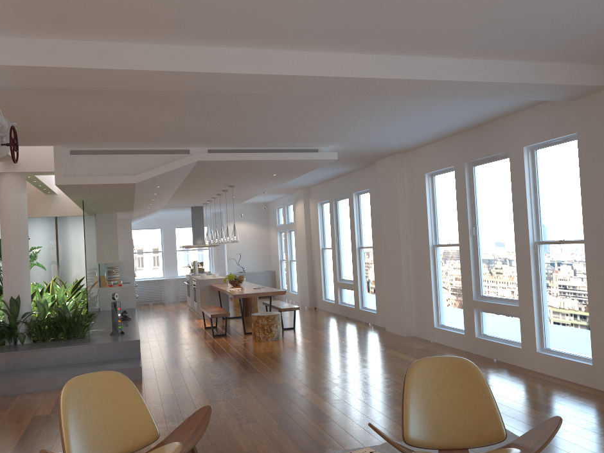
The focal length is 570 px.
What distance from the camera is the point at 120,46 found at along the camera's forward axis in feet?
12.0

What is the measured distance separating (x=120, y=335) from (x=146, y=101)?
3.87 metres

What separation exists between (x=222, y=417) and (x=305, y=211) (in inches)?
330

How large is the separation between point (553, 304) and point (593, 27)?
9.48 feet

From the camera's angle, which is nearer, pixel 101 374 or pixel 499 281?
pixel 101 374

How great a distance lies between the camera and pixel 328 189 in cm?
1176

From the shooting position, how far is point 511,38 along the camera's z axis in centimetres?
399

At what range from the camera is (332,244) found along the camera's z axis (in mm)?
11642

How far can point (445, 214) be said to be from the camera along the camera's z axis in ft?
25.2

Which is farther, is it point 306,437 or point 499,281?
point 499,281

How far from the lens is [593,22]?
3760mm

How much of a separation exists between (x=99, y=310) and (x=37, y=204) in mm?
2490

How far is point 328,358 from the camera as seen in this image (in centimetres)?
711

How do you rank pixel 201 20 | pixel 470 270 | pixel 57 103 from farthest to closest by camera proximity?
pixel 470 270
pixel 57 103
pixel 201 20

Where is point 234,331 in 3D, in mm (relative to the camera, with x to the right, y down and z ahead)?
(-1169, 1823, 9899)

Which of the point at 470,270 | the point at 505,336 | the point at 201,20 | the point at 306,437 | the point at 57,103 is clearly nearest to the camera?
the point at 201,20

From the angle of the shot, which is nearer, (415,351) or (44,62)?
(44,62)

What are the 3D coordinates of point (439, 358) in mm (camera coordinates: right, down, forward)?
(812, 780, 3376)

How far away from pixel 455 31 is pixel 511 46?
0.62m

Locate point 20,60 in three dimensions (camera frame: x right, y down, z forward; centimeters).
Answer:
(-171, -101, 347)

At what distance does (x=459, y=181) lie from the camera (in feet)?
23.3

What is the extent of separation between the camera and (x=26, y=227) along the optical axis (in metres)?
7.43

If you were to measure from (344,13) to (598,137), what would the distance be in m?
2.89
